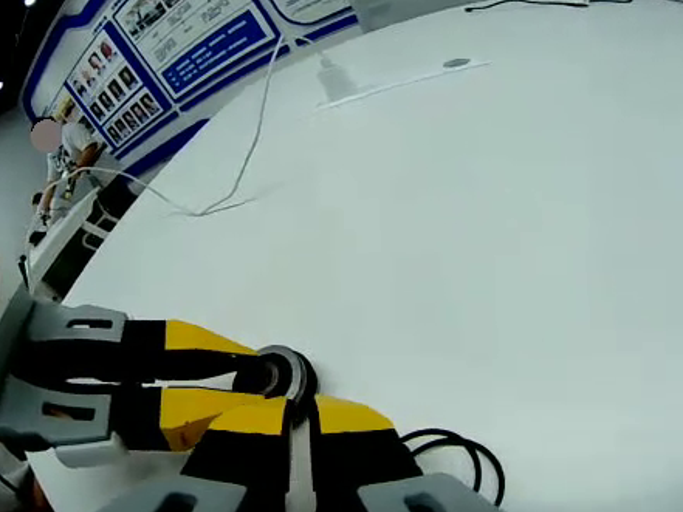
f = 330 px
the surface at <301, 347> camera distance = 17.8 centimeters
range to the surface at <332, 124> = 38.7 centimeters
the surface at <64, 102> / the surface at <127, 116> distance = 104.0 centimeters
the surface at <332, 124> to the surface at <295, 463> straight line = 36.7 centimeters
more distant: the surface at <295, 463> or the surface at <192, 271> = the surface at <192, 271>
